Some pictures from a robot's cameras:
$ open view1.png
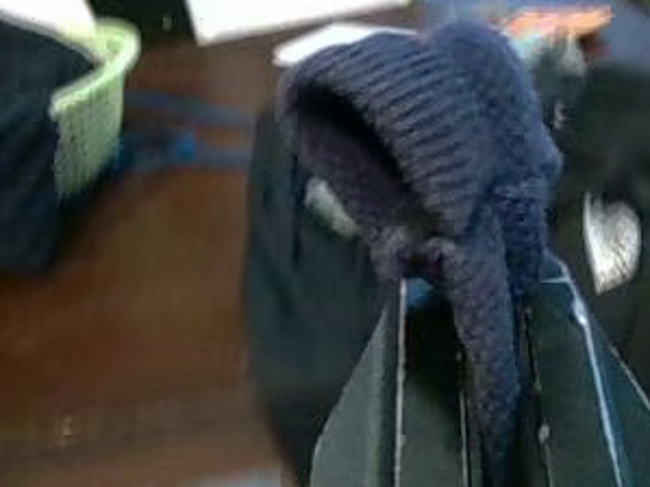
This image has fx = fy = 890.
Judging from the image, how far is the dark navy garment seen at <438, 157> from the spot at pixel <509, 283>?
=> 1.3 centimeters
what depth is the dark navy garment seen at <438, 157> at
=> 7.8 centimeters
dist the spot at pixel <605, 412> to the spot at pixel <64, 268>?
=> 55.0 centimeters
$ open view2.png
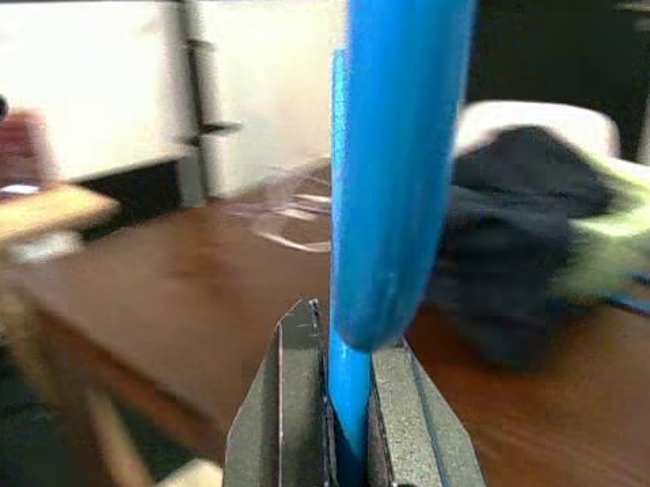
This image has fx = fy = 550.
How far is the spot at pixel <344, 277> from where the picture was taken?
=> 6.4 centimeters
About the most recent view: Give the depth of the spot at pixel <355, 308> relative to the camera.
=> 6.3 centimeters
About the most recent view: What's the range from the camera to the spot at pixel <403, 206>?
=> 6.1 centimeters
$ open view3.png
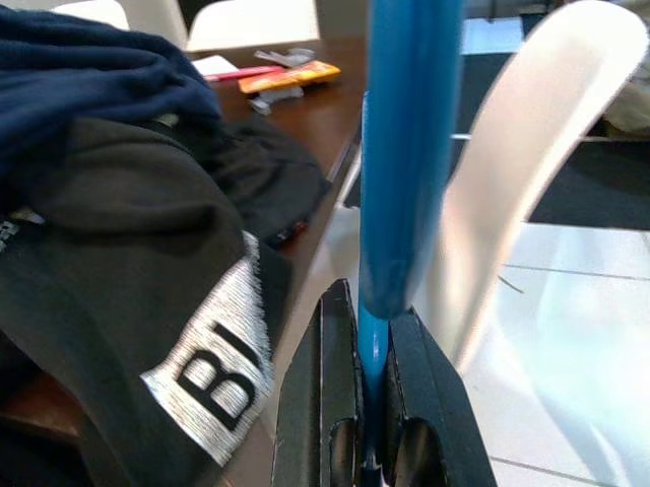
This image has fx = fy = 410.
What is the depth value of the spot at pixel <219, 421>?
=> 18.1 centimeters
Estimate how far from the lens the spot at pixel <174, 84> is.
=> 34.0 centimeters
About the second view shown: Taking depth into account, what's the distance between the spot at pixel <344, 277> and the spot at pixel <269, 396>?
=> 2.6 centimeters
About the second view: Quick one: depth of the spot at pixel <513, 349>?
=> 39.7 centimeters
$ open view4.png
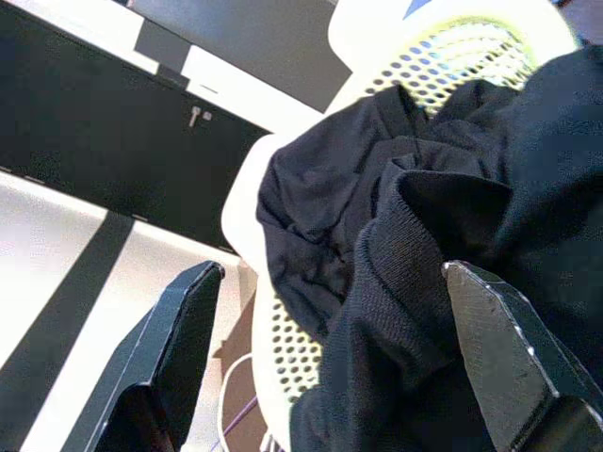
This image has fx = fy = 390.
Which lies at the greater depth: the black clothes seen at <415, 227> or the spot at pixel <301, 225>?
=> the spot at pixel <301, 225>
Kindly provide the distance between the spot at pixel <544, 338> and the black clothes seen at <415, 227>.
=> 5.6 centimeters
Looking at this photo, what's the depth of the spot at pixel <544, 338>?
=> 7.4 centimeters
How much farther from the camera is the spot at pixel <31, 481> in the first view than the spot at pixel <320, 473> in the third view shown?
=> 41.7 centimeters
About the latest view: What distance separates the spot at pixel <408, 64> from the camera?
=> 27.6 centimeters
